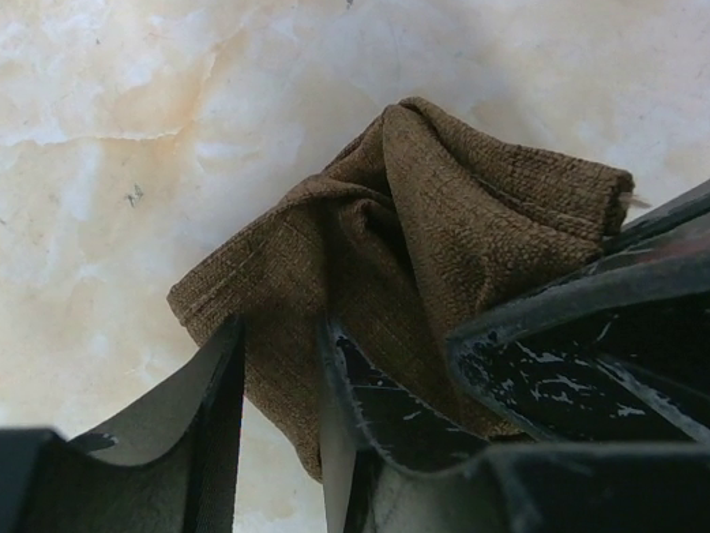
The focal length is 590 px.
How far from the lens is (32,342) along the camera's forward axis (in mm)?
175

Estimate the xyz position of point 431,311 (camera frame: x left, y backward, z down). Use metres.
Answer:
(-0.015, -0.126, 0.009)

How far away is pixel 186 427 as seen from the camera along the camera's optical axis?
7.8cm

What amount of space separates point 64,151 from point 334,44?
3.55 inches

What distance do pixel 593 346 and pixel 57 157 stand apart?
0.528ft

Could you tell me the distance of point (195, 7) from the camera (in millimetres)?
175

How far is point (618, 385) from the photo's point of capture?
0.279ft

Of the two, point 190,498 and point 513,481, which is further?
point 190,498

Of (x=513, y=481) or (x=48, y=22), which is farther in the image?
(x=48, y=22)

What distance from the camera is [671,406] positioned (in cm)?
8.0

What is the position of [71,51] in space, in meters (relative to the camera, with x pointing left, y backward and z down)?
(0.090, -0.175, -0.068)

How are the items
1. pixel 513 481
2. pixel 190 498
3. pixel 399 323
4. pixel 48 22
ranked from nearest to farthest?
pixel 513 481 < pixel 190 498 < pixel 399 323 < pixel 48 22

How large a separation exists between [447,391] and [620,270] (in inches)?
3.31

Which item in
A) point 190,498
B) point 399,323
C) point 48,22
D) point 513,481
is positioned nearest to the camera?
point 513,481

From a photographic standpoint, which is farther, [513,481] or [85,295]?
[85,295]

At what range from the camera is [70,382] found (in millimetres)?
175

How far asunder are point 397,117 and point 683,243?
0.255 ft

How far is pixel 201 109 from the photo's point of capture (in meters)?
0.175

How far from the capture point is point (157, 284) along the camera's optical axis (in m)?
0.175

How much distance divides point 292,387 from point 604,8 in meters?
0.138

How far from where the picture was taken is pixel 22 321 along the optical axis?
17.5 centimetres

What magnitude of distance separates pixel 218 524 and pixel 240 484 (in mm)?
76

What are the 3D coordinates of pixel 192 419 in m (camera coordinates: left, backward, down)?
(0.023, -0.082, 0.022)
